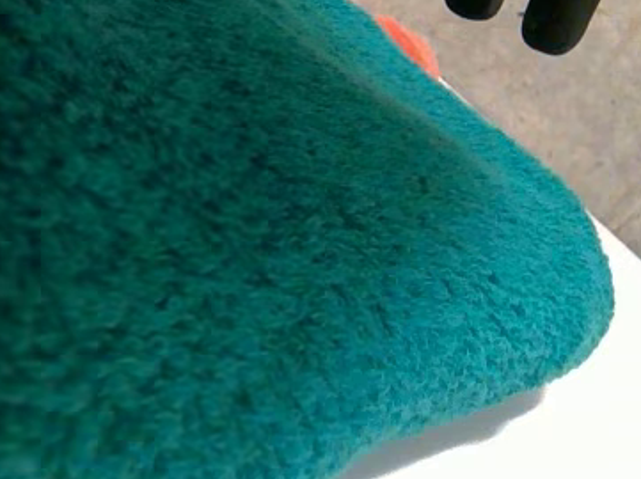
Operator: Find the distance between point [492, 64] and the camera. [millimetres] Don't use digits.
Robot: seven hundred twenty-six millimetres
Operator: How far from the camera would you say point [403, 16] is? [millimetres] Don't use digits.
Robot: seven hundred eighty-six millimetres
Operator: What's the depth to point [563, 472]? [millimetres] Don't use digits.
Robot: one hundred ninety-one millimetres
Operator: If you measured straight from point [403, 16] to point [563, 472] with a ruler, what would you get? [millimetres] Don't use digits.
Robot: six hundred seventy-two millimetres
